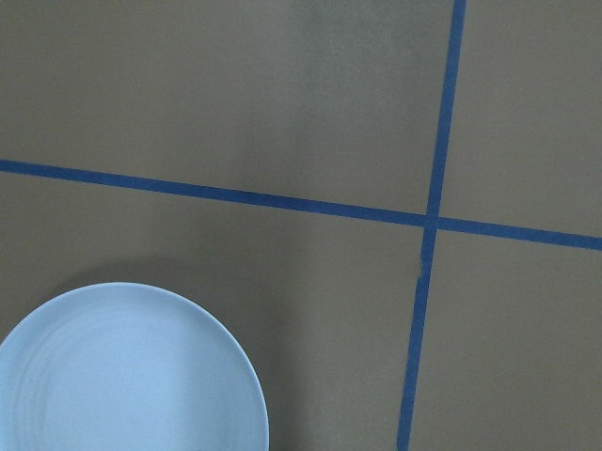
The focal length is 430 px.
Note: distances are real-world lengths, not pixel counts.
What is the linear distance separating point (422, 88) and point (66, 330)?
0.348m

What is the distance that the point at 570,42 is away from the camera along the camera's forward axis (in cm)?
35.5

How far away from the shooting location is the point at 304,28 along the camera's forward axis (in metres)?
0.362

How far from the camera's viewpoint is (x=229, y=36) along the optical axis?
363mm

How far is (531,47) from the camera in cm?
35.6

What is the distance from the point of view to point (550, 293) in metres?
0.348

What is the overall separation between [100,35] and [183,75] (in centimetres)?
8.0

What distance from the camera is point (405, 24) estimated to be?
14.15 inches

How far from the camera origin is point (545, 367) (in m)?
0.346

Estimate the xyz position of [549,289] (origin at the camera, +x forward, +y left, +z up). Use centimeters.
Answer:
(34.8, -19.8, -5.3)

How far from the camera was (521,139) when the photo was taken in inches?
13.90

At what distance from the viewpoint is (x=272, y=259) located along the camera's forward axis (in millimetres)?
355

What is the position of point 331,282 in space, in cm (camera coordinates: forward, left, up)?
(35.3, -2.4, -4.7)

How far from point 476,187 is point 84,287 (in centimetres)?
31.8

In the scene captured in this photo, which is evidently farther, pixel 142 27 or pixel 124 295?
pixel 142 27

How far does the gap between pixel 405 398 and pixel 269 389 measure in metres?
0.109

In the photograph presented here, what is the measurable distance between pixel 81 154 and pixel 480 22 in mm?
348

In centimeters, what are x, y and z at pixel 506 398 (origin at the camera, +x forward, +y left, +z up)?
(34.6, -16.3, -13.9)

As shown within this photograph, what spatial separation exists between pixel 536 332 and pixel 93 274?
1.189 ft
